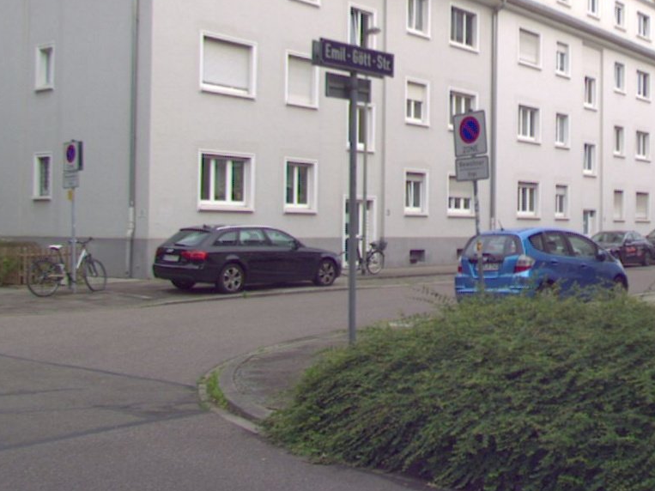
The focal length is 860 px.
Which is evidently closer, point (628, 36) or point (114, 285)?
point (114, 285)

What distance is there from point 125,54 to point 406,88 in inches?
386

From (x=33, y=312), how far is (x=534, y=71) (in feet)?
77.3

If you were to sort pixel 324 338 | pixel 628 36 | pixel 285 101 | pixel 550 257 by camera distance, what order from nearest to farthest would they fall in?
pixel 324 338, pixel 550 257, pixel 285 101, pixel 628 36

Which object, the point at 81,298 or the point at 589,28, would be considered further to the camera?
the point at 589,28

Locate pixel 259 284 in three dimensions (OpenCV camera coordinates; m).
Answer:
(-1.41, 0.82, 19.68)

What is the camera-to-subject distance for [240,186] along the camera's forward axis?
82.7 feet

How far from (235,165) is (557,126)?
1708cm

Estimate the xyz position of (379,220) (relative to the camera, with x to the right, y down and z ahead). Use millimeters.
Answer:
(1757, -829, 28657)

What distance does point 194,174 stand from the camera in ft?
77.2

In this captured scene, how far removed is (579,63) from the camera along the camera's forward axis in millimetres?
37226

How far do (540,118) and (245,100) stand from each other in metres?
15.3

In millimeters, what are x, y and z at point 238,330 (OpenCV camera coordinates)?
(-1277, 1246, 13561)

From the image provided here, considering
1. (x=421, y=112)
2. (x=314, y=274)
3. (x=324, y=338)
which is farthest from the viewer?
(x=421, y=112)

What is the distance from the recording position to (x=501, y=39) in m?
32.9

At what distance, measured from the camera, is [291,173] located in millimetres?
26612

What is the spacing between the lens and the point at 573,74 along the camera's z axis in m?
36.9

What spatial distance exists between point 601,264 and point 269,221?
12.3 metres

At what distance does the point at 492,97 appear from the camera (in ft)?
107

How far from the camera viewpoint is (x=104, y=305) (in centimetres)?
1805

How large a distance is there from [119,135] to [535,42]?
18.8m

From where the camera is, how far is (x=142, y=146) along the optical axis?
22777 millimetres
